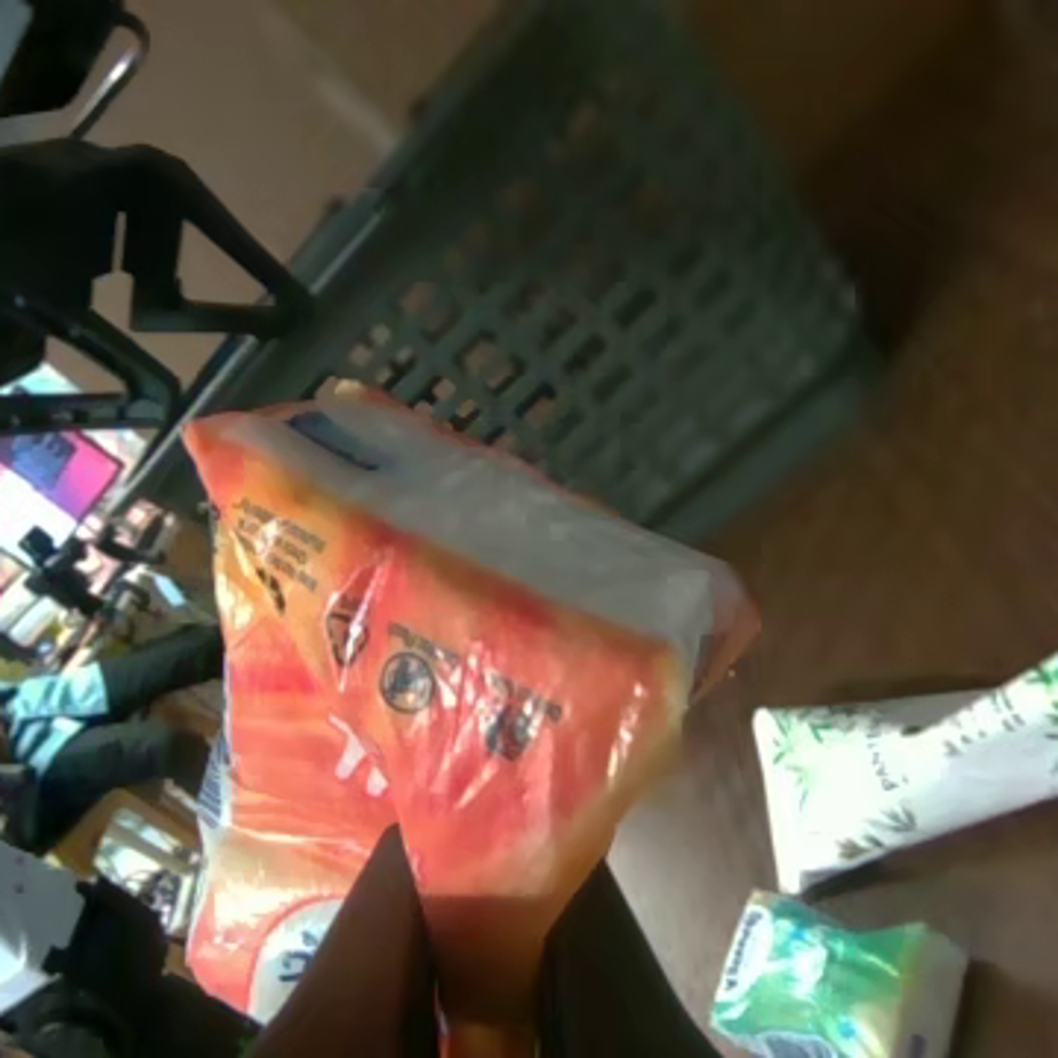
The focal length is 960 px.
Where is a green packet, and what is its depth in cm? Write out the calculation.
Location: (836, 994)
Opposite edges: (724, 964), (954, 1014)
Size in pixels = sqrt((954 - 724)**2 + (1014 - 964)**2) = 235 px
True size ~ 7.3 cm
Depth = focal length * true size / size in pixels = 960 * 7.3 / 235 = 29.8 cm
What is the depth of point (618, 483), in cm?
56.0
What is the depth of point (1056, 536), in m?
0.389
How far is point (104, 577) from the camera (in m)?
2.287
